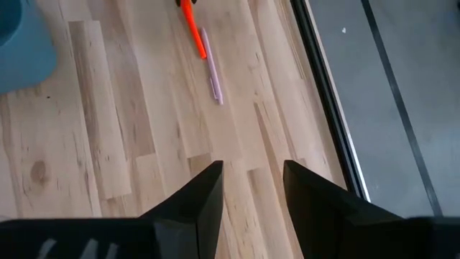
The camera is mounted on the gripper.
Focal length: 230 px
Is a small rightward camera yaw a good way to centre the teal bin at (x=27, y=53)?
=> no
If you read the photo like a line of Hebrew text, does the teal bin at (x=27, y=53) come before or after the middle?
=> after
